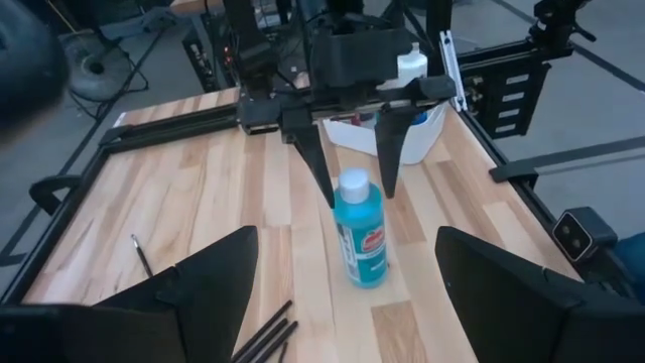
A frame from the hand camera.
the white cap seen at (355, 175) measured width:
0.026 m
